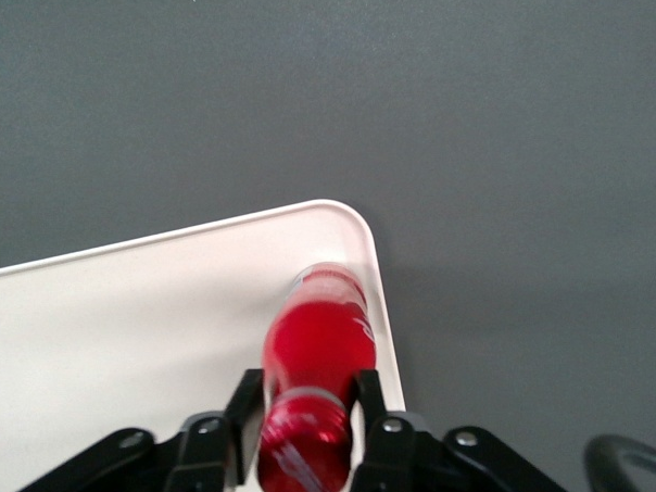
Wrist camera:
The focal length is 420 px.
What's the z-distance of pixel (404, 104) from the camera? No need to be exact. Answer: 27cm.
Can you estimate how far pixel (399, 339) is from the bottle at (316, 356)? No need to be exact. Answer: Best guess: 17cm.
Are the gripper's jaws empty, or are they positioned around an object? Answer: The jaws are positioned around a red object.
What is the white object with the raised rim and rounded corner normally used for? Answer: Holding or carrying items
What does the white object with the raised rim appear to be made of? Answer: Plastic
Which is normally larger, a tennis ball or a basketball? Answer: A basketball is normally larger than a tennis ball.
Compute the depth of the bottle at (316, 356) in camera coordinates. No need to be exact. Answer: Close to 14cm.
